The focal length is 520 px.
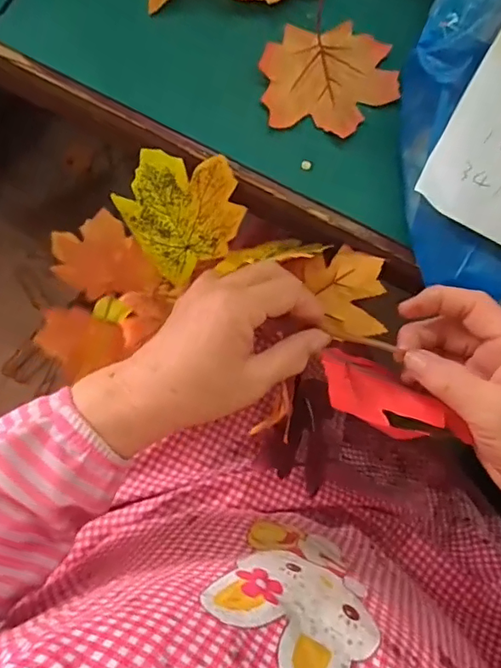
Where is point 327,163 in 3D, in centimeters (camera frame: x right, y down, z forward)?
(5.2, -11.4, 34.9)

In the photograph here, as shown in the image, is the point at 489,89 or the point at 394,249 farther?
the point at 394,249

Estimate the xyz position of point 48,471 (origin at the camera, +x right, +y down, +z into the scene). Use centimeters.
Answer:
(-10.1, 6.9, 26.0)

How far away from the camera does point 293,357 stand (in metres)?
0.304

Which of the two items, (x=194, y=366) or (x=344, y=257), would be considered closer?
(x=194, y=366)

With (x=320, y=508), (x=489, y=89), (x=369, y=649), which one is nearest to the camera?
(x=369, y=649)

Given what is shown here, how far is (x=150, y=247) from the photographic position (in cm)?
34.0

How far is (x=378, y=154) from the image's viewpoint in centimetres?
34.5

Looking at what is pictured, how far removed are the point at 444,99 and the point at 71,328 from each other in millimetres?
311

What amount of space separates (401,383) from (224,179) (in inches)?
6.83

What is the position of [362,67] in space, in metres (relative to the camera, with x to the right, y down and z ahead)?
(0.078, -0.184, 0.360)

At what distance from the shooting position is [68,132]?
100.6cm

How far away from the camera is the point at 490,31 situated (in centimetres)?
28.3

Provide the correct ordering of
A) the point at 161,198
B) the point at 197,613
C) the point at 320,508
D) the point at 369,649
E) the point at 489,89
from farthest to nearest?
the point at 320,508 → the point at 161,198 → the point at 489,89 → the point at 369,649 → the point at 197,613

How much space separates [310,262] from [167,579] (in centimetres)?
22.1

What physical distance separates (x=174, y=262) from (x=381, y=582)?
237 mm

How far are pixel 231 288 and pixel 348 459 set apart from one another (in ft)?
1.021

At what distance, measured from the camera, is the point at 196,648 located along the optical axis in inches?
7.43

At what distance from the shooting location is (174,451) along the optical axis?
39.1 centimetres

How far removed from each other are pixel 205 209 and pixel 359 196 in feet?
0.336

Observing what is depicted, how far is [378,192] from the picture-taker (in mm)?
342

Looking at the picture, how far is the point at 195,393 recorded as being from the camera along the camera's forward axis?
279mm

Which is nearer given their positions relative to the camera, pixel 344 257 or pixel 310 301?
pixel 310 301
